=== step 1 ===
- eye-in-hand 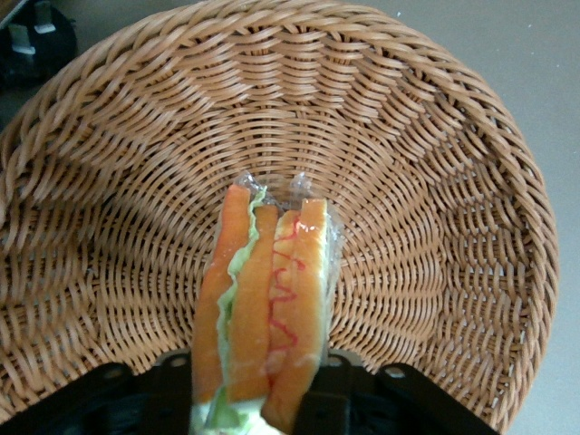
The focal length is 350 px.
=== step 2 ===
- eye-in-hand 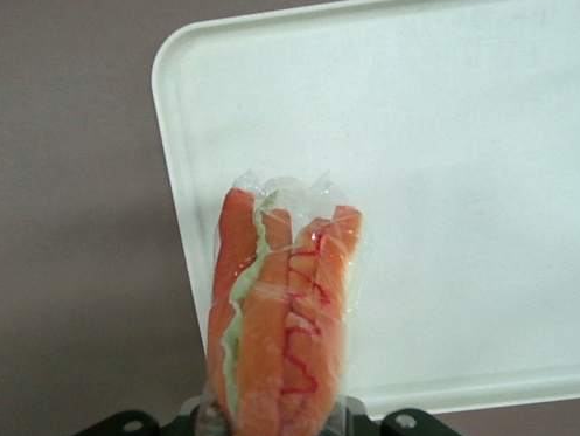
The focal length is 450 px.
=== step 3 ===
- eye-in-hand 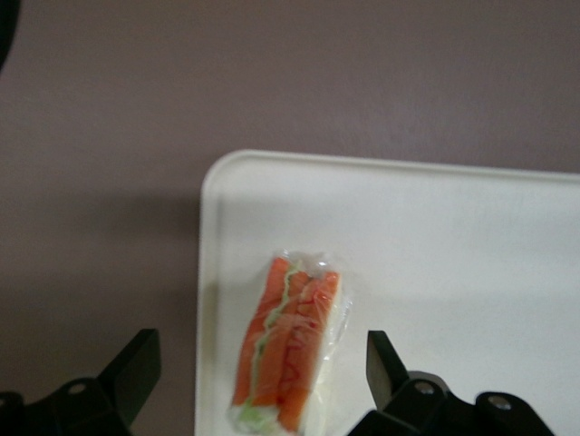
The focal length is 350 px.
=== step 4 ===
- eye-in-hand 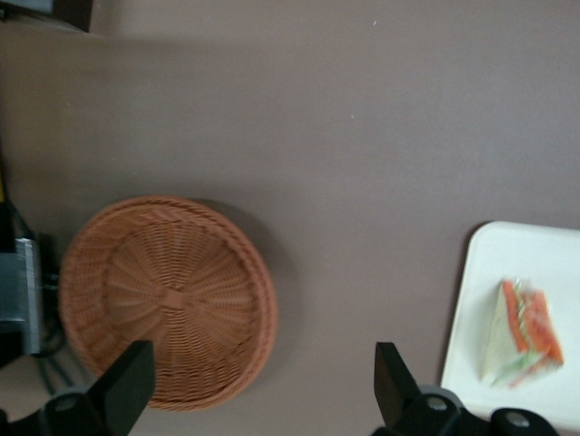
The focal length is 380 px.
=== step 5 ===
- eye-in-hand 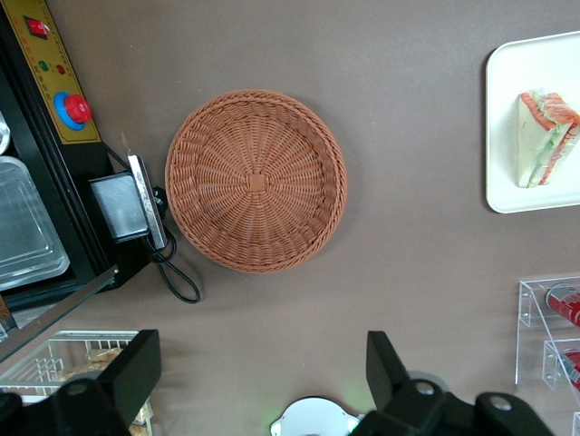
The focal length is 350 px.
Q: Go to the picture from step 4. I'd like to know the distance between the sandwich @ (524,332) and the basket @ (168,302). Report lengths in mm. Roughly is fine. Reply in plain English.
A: The straight-line distance between the sandwich @ (524,332) and the basket @ (168,302) is 446 millimetres.
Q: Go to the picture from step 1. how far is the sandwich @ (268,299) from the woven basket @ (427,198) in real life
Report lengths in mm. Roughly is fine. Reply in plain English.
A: The real-world distance between the woven basket @ (427,198) and the sandwich @ (268,299) is approximately 138 millimetres.
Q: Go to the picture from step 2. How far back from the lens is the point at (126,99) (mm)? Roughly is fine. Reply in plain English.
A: Seen from the camera, the point at (126,99) lies at a depth of 290 millimetres.
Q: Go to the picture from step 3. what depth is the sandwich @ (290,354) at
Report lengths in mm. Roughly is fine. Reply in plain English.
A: Seen from the camera, the sandwich @ (290,354) lies at a depth of 195 millimetres.
